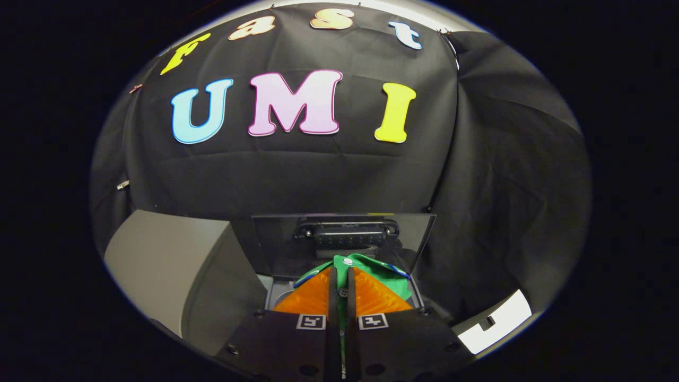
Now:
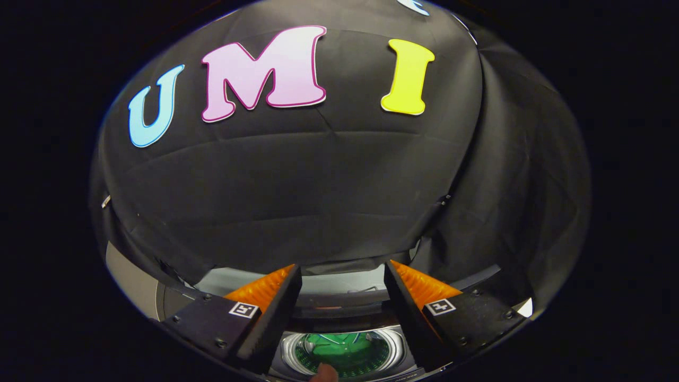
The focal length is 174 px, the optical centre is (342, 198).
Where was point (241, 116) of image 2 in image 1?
[278, 135]
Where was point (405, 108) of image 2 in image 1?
[392, 138]
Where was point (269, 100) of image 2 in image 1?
[301, 127]
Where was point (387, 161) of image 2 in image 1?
[378, 176]
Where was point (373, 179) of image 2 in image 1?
[368, 189]
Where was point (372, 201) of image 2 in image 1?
[367, 207]
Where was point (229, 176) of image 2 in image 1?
[261, 179]
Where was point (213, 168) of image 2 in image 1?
[249, 172]
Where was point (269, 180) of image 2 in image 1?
[292, 185]
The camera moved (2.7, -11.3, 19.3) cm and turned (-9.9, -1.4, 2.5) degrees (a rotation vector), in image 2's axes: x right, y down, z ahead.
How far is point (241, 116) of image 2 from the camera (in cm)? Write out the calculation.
Same point in image 1: (278, 135)
Lens distortion: too large to triangulate
Estimated depth ~ 36.1 cm
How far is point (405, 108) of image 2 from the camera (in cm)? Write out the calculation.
Same point in image 1: (392, 138)
Lens distortion: too large to triangulate
Estimated depth ~ 42.2 cm
